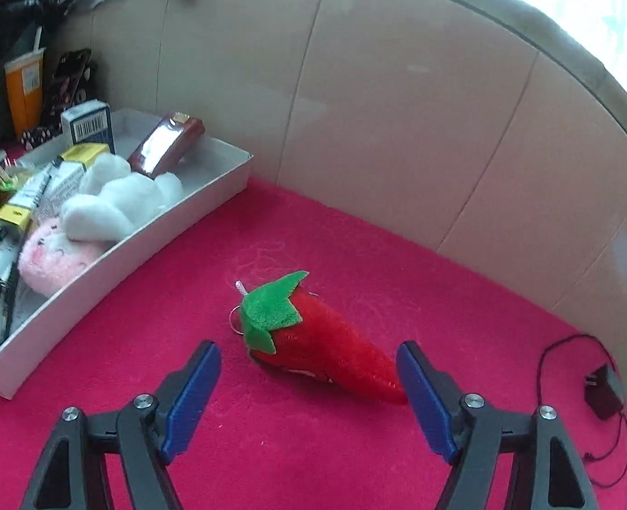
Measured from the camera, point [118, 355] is 13.0 centimetres away.
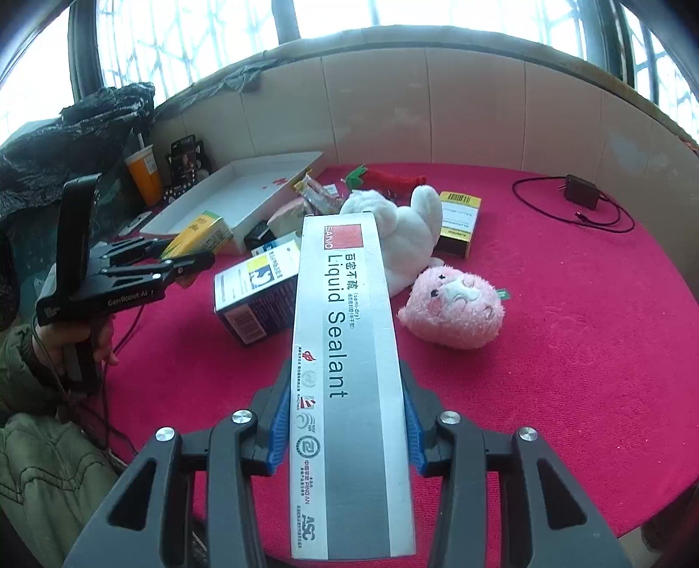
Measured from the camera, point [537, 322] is 18.9 centimetres away.
